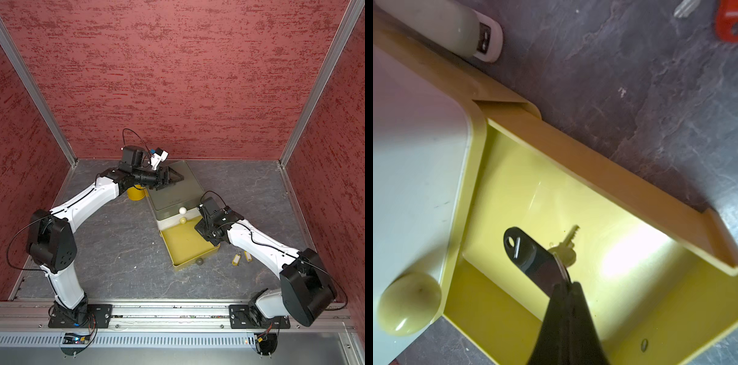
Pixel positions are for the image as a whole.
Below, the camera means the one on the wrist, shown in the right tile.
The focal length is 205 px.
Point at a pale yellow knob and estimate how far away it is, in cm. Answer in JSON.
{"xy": [409, 306], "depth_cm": 10.6}
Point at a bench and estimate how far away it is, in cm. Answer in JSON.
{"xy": [689, 95], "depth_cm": 12.6}
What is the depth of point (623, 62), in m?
0.136
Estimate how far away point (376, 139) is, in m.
0.070
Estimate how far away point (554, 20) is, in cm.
14.7
